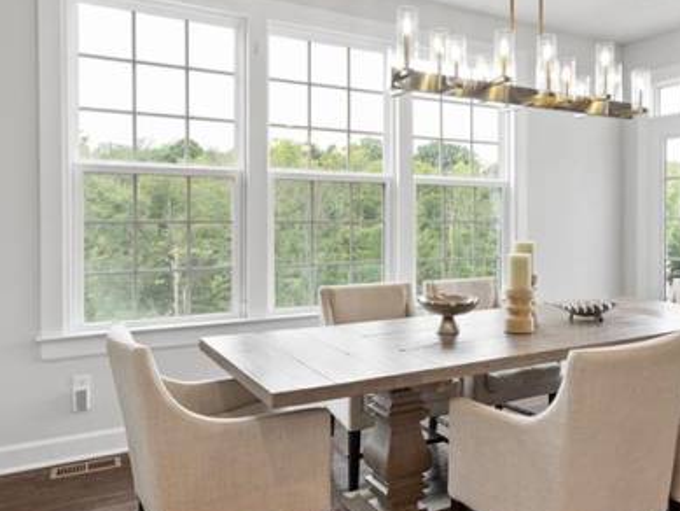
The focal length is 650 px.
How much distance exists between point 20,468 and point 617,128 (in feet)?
15.3

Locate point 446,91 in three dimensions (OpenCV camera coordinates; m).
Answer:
(0.42, -0.63, 2.46)

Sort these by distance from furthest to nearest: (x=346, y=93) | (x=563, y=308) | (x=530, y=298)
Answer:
(x=346, y=93) > (x=563, y=308) > (x=530, y=298)

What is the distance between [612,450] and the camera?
182 cm

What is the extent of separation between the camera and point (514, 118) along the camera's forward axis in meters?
4.73

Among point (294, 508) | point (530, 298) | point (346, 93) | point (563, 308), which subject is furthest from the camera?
point (346, 93)

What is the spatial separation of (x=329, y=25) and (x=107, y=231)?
1.77 metres

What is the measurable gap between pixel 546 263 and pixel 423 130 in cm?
145

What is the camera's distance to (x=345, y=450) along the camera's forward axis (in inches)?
141

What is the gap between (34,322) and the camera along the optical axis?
11.7 feet

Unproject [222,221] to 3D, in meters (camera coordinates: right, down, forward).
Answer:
(-0.65, -0.21, 3.96)

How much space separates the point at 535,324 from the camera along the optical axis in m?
2.63

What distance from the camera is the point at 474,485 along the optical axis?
6.93ft

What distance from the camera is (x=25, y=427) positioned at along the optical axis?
3.59 m

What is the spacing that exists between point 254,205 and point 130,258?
708 mm

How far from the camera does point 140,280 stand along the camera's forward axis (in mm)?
3824

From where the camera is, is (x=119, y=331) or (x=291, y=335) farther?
(x=291, y=335)

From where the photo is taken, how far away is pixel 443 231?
180 inches

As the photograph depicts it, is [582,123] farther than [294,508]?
Yes

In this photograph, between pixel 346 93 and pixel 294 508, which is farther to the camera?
pixel 346 93

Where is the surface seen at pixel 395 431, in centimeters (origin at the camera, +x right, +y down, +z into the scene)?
(23, 67, 255)

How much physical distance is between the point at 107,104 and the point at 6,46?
1.66ft

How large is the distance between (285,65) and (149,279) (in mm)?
1486
